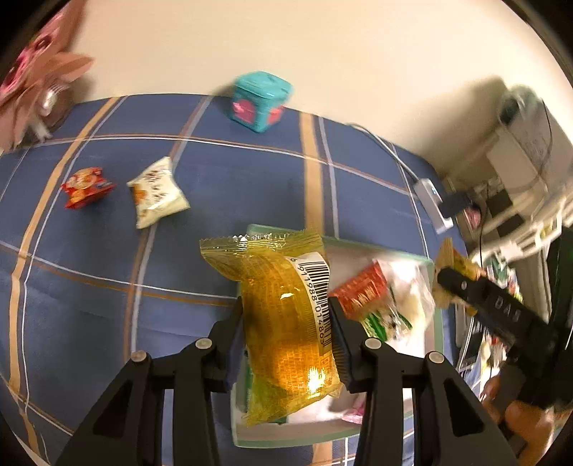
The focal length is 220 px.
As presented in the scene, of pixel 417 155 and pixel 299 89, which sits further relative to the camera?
pixel 417 155

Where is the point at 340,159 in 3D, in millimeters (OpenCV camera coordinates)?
(99, -155, 364)

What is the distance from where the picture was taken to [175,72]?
0.958 ft

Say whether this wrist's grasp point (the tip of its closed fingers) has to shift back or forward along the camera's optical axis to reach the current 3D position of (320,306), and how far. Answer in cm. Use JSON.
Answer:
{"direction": "back", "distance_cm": 3.3}

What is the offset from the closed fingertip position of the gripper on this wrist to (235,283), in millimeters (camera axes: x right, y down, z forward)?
(-54, 5, 100)

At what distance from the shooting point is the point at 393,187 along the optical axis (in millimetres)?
386

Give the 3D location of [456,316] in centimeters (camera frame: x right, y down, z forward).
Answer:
(32.8, 13.5, 31.4)

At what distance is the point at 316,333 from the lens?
9.4 cm

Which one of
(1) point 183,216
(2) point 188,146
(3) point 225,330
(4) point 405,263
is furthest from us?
(4) point 405,263

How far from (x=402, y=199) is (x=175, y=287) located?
1.349ft

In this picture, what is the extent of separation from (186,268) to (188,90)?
373mm

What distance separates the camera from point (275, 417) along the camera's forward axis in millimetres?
90

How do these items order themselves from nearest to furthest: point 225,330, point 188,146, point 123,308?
point 225,330, point 123,308, point 188,146

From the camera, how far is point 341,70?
316mm

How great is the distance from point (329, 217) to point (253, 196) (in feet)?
0.355

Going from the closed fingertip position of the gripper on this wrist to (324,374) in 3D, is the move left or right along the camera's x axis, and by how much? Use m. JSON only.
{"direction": "right", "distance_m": 0.020}

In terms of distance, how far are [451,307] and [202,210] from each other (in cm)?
44.8

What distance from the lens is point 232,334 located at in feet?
0.267

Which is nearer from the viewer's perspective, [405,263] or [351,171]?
[405,263]

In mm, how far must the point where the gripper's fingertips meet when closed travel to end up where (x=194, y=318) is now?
125

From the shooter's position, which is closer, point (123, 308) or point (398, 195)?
point (123, 308)

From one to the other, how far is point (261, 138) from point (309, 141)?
0.088m

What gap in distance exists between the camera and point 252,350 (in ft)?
0.327

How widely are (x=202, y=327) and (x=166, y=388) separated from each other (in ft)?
0.494

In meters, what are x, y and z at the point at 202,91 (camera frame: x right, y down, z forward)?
(-0.169, -0.316, 0.344)

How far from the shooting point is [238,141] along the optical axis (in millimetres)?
314

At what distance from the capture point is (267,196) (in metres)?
0.286
